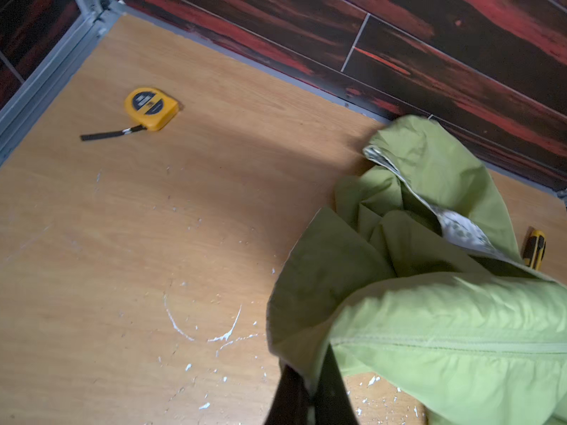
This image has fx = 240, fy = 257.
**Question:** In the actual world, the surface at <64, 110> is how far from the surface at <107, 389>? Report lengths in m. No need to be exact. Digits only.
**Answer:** 0.35

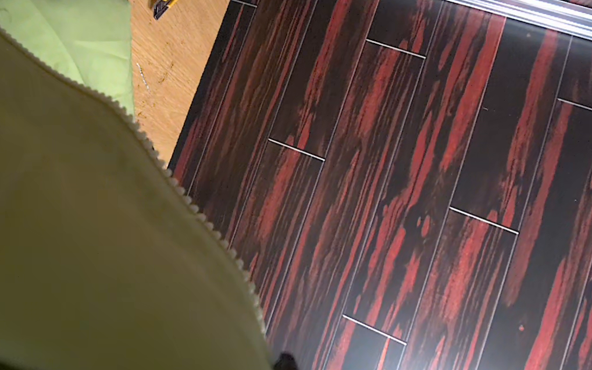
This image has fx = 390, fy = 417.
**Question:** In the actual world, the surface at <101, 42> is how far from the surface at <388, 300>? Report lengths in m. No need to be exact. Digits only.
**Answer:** 0.58

